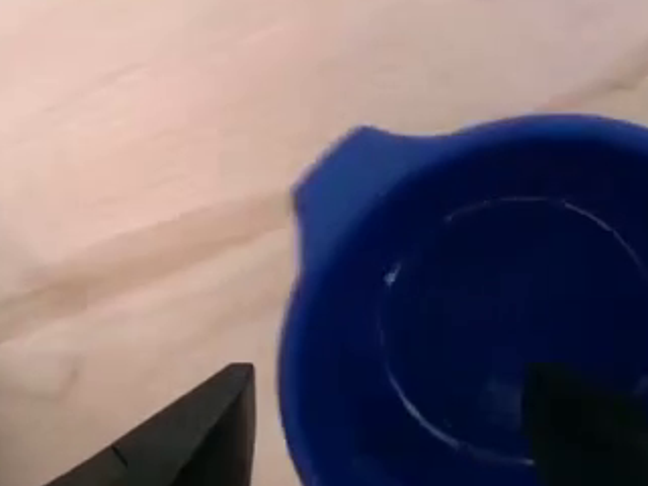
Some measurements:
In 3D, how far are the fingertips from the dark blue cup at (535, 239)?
4.2 cm
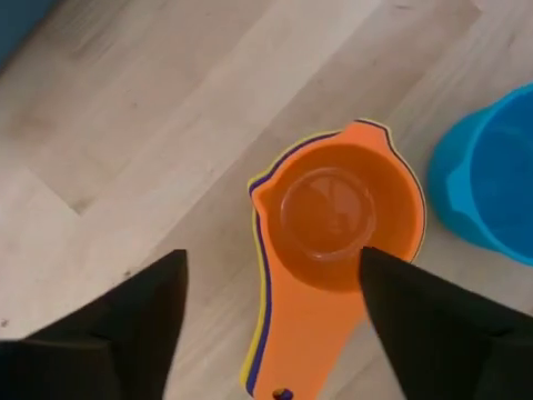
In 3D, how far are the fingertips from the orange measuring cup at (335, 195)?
9.8 cm
